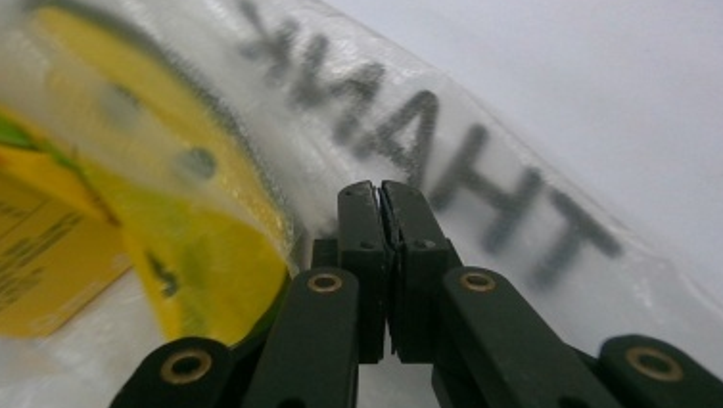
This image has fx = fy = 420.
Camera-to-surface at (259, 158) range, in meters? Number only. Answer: 0.113
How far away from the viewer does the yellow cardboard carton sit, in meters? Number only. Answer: 0.091
